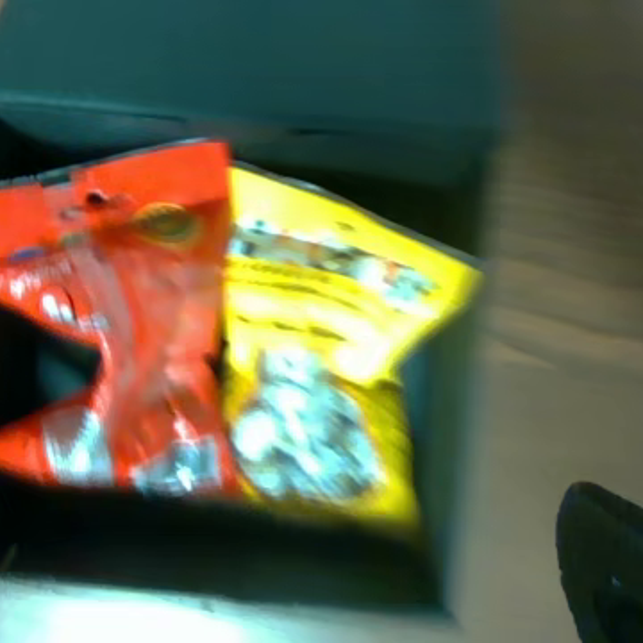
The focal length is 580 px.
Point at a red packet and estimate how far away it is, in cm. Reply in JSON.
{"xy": [90, 247], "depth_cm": 22.6}
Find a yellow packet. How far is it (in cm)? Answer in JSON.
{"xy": [345, 286], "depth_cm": 24.8}
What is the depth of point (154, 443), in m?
0.24
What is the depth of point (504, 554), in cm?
29.7
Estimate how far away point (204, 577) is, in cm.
23.7
